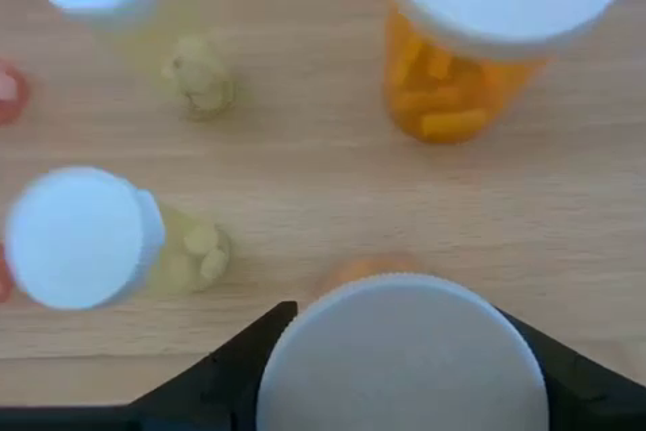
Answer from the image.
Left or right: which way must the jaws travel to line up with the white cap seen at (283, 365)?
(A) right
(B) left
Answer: B
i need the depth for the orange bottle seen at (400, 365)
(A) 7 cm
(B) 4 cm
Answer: A
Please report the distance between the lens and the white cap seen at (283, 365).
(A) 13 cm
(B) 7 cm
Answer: B
